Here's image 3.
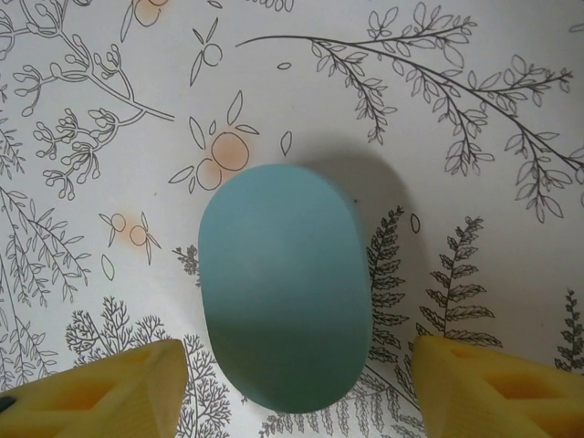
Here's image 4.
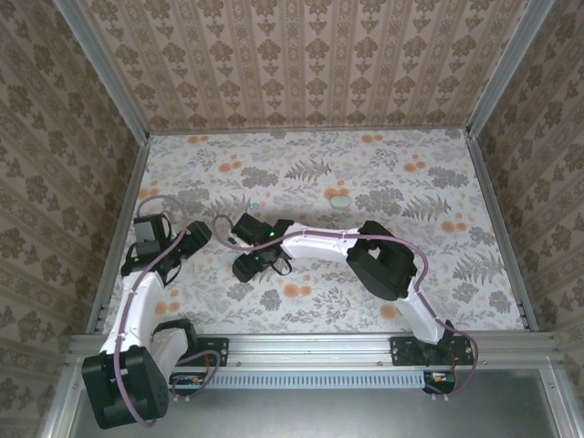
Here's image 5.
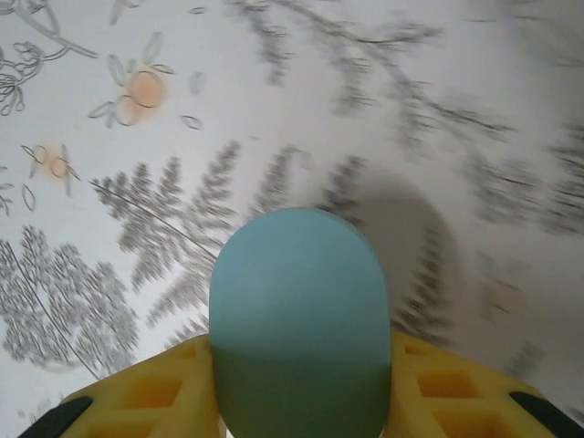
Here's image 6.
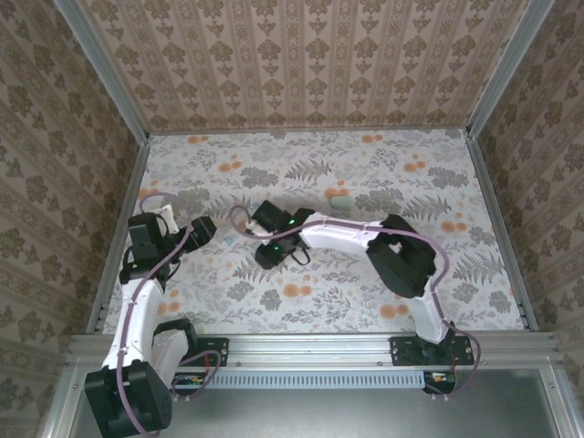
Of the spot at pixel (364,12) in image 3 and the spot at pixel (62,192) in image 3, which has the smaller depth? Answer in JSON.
{"answer": "spot at pixel (364,12) in image 3"}
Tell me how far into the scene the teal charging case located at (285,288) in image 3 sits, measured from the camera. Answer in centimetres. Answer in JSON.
{"answer_cm": 8.1}
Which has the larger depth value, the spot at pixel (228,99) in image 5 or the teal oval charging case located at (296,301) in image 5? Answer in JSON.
{"answer": "spot at pixel (228,99) in image 5"}
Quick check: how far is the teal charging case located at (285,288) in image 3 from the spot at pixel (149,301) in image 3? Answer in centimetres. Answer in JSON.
{"answer_cm": 6.3}
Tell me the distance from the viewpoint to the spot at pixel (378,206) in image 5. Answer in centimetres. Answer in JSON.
{"answer_cm": 10.3}
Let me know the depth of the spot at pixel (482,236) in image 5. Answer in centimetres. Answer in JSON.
{"answer_cm": 9.8}
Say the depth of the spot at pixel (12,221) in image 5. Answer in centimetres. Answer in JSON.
{"answer_cm": 13.1}
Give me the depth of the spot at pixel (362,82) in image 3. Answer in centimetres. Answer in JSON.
{"answer_cm": 9.8}
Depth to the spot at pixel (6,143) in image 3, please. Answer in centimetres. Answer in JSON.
{"answer_cm": 13.3}
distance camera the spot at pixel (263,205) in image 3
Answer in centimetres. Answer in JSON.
{"answer_cm": 8.2}
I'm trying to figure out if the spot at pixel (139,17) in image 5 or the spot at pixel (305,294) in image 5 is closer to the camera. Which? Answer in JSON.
{"answer": "spot at pixel (305,294) in image 5"}
